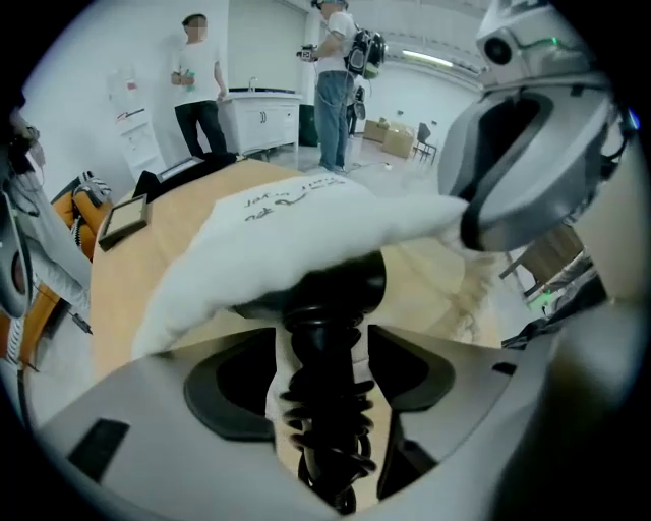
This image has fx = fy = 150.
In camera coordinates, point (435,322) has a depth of 14.2 cm.
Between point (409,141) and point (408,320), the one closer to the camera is point (408,320).
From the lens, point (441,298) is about 16.1 cm away.
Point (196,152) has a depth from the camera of 105.4 cm.
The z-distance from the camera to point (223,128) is 113.9 cm.
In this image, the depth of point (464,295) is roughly 16.3 cm.
